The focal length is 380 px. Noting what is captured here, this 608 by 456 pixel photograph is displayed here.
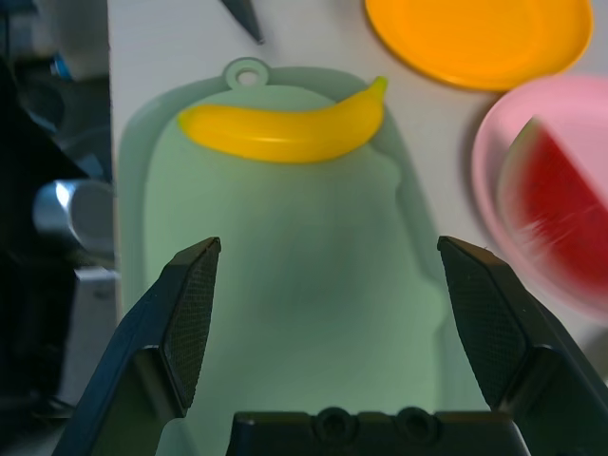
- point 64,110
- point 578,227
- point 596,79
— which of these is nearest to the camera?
point 578,227

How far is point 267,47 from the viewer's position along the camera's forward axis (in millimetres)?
333

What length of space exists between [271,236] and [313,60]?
0.559 ft

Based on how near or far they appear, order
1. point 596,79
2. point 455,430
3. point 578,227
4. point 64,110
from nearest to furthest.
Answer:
point 455,430, point 578,227, point 596,79, point 64,110

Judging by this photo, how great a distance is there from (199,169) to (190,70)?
97mm

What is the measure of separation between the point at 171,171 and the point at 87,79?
4.946 ft

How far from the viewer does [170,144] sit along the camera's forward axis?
297mm

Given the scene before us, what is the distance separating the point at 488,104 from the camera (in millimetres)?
317

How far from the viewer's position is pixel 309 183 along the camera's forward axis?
0.939 ft

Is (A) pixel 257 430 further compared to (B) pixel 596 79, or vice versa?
(B) pixel 596 79

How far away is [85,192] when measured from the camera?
403mm

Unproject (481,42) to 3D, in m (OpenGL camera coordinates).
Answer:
(0.166, 0.169, -0.336)

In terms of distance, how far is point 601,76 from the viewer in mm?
306

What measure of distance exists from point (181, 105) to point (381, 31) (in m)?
0.187

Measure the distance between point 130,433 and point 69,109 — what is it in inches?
66.04

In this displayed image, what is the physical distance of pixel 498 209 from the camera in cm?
27.6

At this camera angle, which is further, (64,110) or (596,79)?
(64,110)

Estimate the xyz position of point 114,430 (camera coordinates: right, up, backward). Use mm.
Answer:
(-34, -37, -67)

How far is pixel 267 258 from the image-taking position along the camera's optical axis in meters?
0.264

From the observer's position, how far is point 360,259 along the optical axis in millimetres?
264

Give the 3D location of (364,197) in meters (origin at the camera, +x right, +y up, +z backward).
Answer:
(0.049, 0.023, -0.282)
